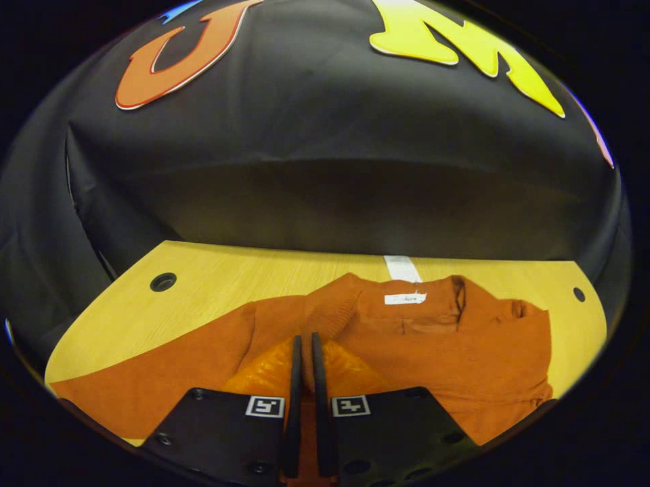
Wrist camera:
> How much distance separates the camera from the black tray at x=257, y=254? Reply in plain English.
The camera can't see the black tray from here.
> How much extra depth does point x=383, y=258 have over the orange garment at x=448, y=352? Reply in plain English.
Compared with the orange garment at x=448, y=352, point x=383, y=258 is farther from the lens by 18.6 cm.
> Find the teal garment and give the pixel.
No teal garment in view, so I can't say.
